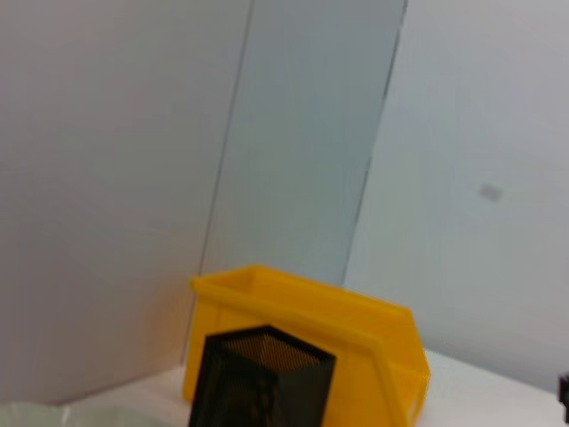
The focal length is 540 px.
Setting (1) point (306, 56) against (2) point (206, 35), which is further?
(1) point (306, 56)

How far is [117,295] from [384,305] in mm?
267

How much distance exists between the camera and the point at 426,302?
90.5cm

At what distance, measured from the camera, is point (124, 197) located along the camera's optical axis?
0.474m

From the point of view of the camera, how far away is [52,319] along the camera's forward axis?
44.0cm

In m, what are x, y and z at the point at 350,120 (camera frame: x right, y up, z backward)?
(0.111, 0.146, -0.831)

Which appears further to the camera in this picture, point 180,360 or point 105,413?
point 180,360

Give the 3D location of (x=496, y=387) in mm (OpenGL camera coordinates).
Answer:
(297, -234, -745)

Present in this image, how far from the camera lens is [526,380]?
33.25 inches

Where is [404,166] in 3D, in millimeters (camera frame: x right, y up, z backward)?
(211, 83, -914)

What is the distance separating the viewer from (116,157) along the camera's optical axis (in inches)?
17.90

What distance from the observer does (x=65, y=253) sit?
0.435 meters

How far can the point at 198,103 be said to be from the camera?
52.6cm

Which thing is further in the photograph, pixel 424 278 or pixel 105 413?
pixel 424 278

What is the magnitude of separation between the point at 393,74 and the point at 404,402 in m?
0.603

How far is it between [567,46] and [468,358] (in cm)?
50.2

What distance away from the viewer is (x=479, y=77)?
0.863 metres

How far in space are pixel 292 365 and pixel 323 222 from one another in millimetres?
428

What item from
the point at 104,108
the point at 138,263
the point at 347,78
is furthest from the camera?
the point at 347,78

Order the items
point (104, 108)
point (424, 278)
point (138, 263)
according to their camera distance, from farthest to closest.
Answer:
point (424, 278), point (138, 263), point (104, 108)

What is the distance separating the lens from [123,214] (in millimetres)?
476

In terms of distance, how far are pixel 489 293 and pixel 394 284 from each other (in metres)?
0.150

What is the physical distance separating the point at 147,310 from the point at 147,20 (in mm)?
270
